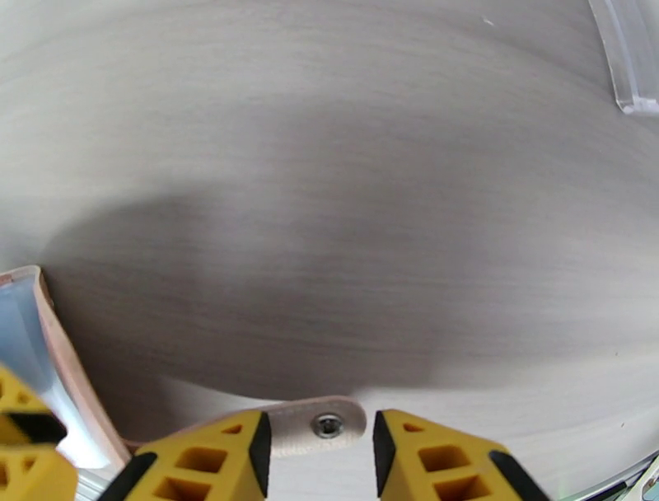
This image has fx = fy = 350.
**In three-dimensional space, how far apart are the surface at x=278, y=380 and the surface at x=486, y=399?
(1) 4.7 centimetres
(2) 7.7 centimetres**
(2) 7.7 centimetres

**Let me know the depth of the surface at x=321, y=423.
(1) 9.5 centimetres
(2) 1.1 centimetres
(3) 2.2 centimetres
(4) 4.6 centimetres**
(1) 9.5 centimetres

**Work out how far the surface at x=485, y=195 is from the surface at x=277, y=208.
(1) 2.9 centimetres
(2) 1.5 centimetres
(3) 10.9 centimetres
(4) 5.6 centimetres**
(4) 5.6 centimetres

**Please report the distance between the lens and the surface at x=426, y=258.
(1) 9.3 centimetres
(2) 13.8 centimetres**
(1) 9.3 centimetres

